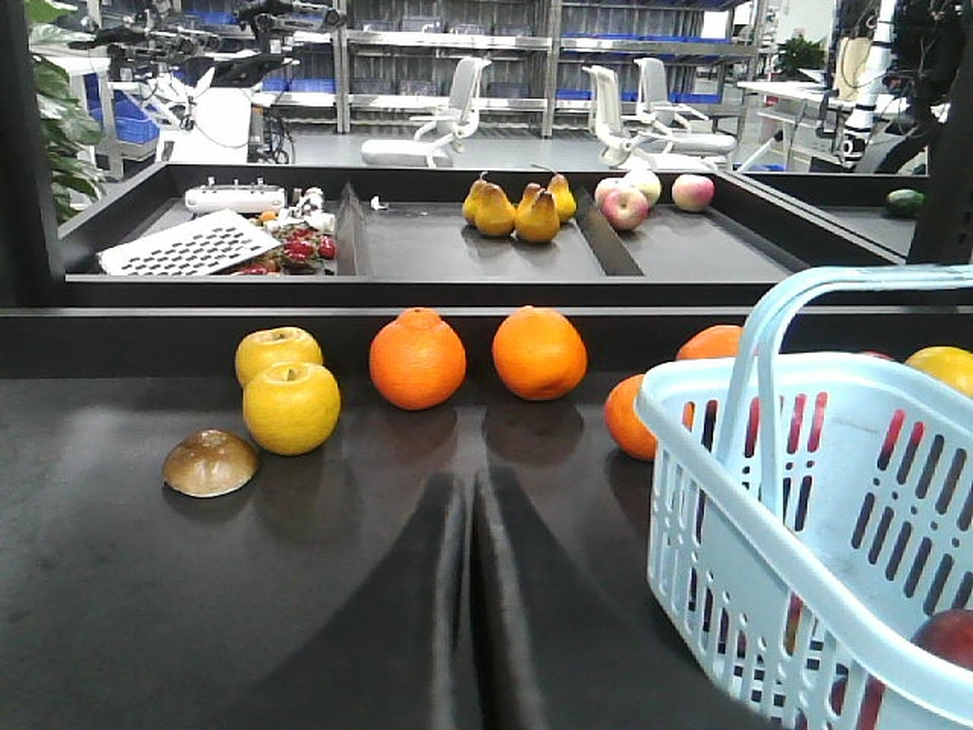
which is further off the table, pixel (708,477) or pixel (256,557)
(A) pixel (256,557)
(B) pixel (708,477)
(B) pixel (708,477)
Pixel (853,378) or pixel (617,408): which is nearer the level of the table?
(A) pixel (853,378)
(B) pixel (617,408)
(B) pixel (617,408)
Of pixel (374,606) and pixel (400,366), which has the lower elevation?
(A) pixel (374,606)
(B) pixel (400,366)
(B) pixel (400,366)
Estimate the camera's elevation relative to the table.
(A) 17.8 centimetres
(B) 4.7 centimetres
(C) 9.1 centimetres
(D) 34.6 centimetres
(D) 34.6 centimetres
